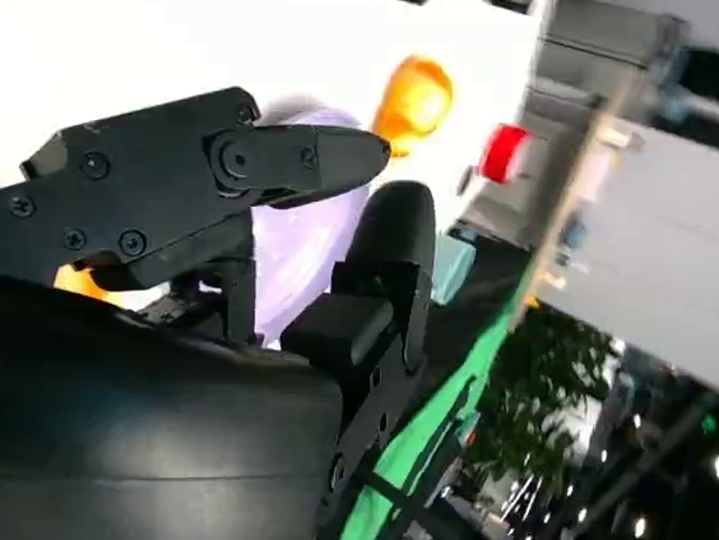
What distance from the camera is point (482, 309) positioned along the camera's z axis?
1.071m

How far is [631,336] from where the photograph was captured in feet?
9.069

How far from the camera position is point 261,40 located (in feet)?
0.944

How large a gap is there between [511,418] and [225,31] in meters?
4.533

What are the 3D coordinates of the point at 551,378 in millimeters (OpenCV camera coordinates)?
(1595, 905, 4172)

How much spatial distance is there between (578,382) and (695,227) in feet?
7.627

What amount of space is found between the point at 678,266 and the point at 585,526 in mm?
3550

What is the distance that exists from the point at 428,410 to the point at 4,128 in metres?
0.844

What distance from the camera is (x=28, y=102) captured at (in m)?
0.193

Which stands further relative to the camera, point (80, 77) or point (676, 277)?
point (676, 277)

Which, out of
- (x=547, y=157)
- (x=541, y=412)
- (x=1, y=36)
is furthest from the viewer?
(x=541, y=412)

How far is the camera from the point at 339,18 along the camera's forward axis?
0.357m

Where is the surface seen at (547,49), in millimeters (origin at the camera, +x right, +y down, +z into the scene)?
(804, -947, 2146)

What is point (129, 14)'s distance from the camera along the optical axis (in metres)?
0.214

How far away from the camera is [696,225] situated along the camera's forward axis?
223.8cm

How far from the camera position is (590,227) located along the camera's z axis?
97.21 inches

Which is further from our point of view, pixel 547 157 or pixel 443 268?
pixel 547 157

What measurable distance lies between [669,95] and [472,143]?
202.9 centimetres

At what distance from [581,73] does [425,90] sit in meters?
1.876

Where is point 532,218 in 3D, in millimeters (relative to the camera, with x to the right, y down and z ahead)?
(718, -213, 2095)

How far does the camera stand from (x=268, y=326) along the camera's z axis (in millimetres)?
413

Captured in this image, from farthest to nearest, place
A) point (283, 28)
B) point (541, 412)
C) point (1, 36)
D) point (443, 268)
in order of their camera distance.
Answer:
1. point (541, 412)
2. point (443, 268)
3. point (283, 28)
4. point (1, 36)

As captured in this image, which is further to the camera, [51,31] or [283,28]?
[283,28]
